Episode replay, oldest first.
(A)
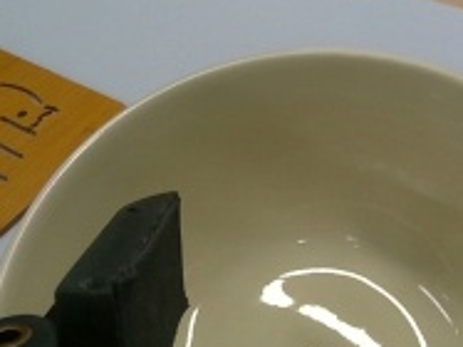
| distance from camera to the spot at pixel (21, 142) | 0.295 m |
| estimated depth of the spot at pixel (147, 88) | 0.321 m |
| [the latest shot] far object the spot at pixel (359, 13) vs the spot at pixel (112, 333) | The spot at pixel (359, 13) |
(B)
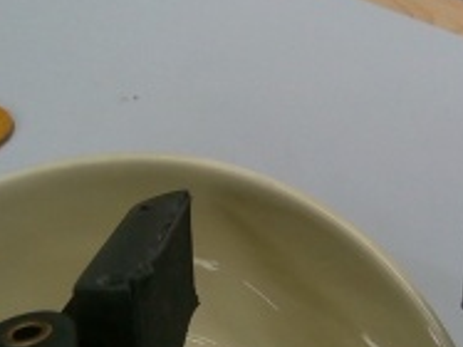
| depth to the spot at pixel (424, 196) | 0.245 m |
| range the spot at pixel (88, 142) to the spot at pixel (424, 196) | 0.163 m |
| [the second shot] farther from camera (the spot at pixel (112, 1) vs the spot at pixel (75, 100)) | The spot at pixel (112, 1) |
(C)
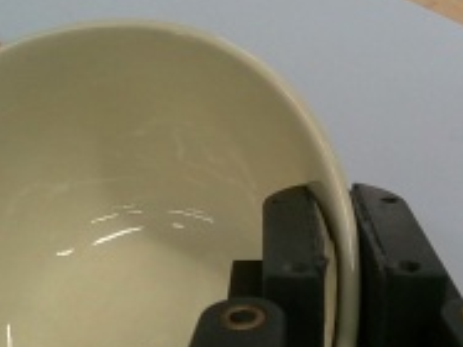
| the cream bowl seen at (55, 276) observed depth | 0.176 m |
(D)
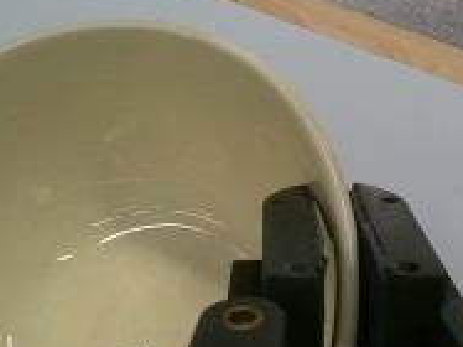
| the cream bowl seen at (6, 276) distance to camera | 0.170 m |
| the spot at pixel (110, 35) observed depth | 0.139 m |
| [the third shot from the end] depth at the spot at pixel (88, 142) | 0.270 m |
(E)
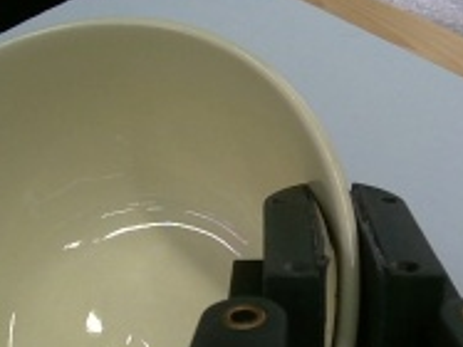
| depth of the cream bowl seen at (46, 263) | 0.170 m |
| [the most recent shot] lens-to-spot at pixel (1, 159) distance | 0.156 m |
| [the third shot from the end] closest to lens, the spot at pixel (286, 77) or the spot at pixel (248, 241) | The spot at pixel (248, 241) |
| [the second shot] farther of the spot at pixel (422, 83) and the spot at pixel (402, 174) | The spot at pixel (422, 83) |
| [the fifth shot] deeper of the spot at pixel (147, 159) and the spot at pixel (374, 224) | The spot at pixel (147, 159) |
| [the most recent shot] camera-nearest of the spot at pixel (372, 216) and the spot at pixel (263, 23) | The spot at pixel (372, 216) |
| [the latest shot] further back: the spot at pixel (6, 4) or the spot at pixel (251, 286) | The spot at pixel (6, 4) |
